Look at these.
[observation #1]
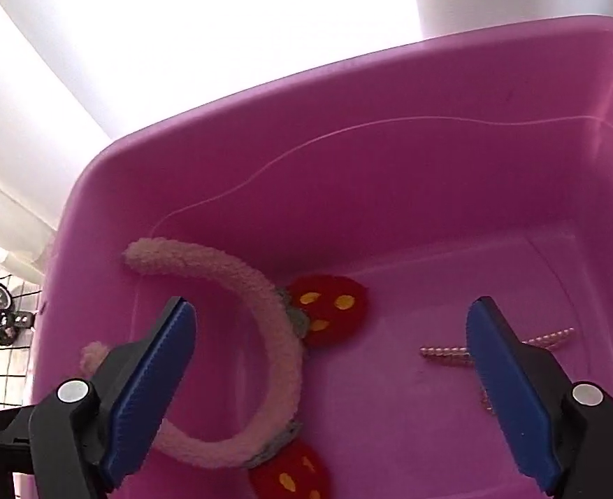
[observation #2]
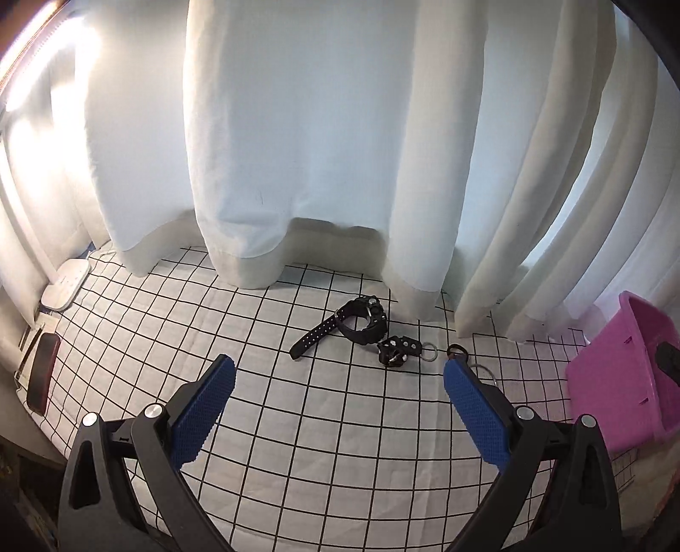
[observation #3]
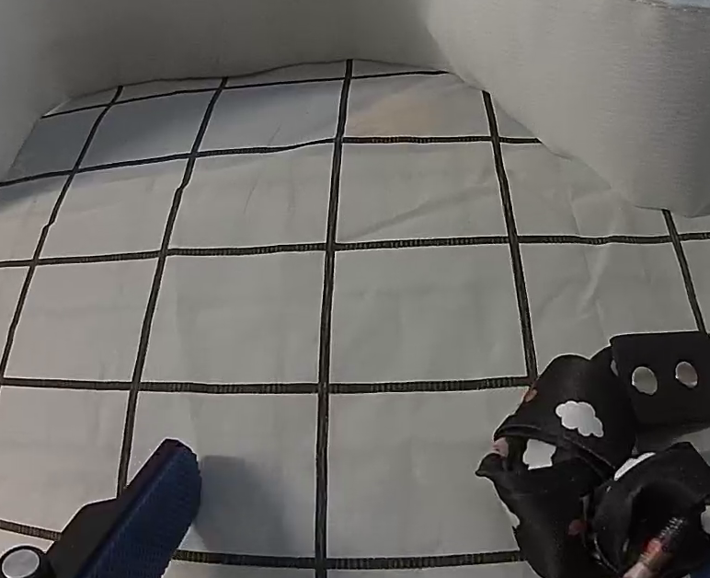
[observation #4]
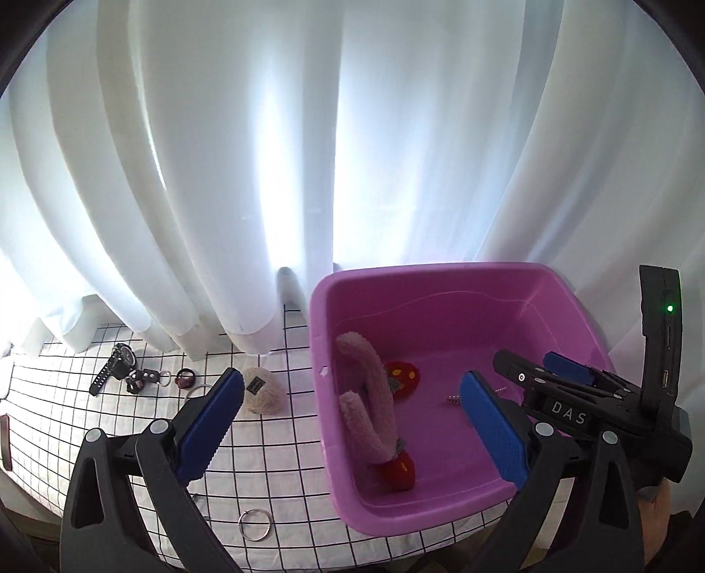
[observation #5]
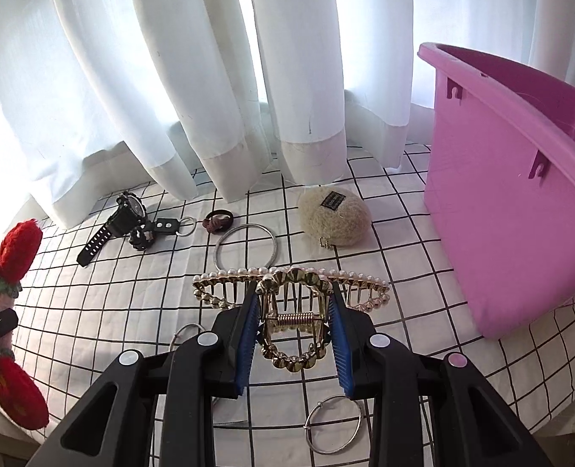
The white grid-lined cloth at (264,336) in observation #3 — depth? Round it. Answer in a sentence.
The white grid-lined cloth at (264,336) in observation #3 is at a depth of 0.13 m.
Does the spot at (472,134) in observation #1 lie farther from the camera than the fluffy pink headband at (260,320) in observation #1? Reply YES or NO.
NO
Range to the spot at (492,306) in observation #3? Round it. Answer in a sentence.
From where the picture was taken, the spot at (492,306) in observation #3 is about 0.13 m away.
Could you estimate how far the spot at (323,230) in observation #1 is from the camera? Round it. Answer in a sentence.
The z-distance from the camera to the spot at (323,230) in observation #1 is 0.31 m.
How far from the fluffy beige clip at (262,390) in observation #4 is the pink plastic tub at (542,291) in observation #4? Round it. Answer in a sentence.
In the real scene, the pink plastic tub at (542,291) in observation #4 and the fluffy beige clip at (262,390) in observation #4 are separated by 0.43 m, point to point.
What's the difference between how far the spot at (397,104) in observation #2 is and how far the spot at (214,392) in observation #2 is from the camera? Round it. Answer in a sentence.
The front-to-back separation from the spot at (214,392) in observation #2 back to the spot at (397,104) in observation #2 is 0.16 m.
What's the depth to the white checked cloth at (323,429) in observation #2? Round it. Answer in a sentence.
The distance from the camera to the white checked cloth at (323,429) in observation #2 comes out to 0.26 m.
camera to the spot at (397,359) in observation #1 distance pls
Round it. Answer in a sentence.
Along the camera's viewing axis, the spot at (397,359) in observation #1 is 0.31 m out.
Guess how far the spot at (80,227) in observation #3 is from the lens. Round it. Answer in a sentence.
Relative to the camera, the spot at (80,227) in observation #3 sits at a depth of 0.16 m.
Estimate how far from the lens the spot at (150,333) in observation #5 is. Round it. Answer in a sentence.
The scene depth at the spot at (150,333) in observation #5 is 0.23 m.
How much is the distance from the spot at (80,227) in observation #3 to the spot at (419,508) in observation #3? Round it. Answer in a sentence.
distance from the spot at (80,227) in observation #3 to the spot at (419,508) in observation #3 is roughly 0.13 m
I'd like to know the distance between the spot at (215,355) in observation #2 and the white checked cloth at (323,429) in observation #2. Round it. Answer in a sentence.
The Euclidean distance from the spot at (215,355) in observation #2 to the white checked cloth at (323,429) in observation #2 measures 0.17 m.
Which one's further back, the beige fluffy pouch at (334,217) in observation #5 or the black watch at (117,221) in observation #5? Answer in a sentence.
Of the beige fluffy pouch at (334,217) in observation #5 and the black watch at (117,221) in observation #5, the one sitting further away is the black watch.
